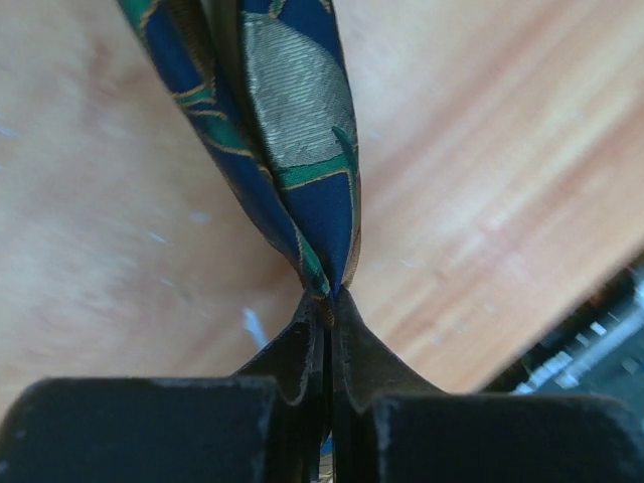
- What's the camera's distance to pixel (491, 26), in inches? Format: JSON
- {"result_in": 5.2}
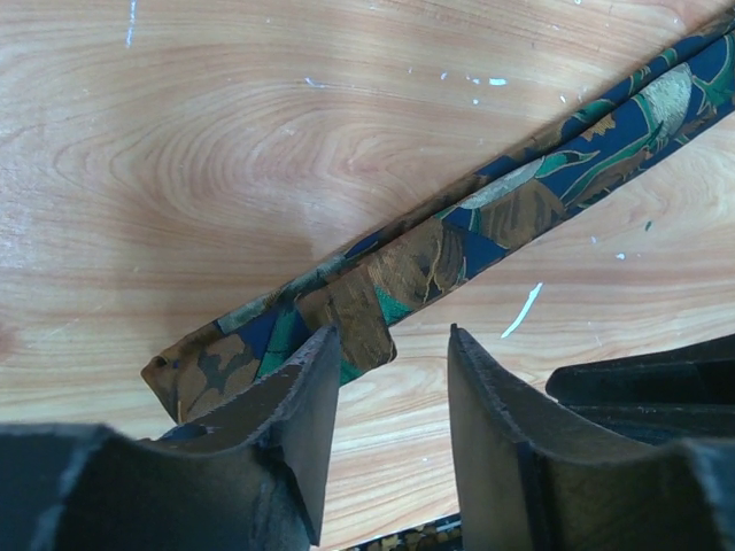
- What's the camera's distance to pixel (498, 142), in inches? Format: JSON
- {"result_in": 8.2}
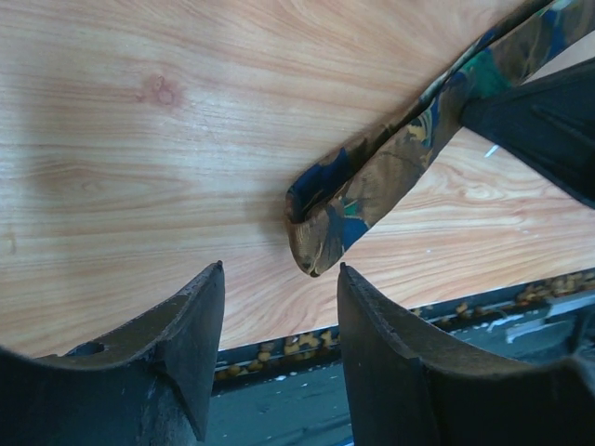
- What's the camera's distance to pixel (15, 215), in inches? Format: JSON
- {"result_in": 5.2}
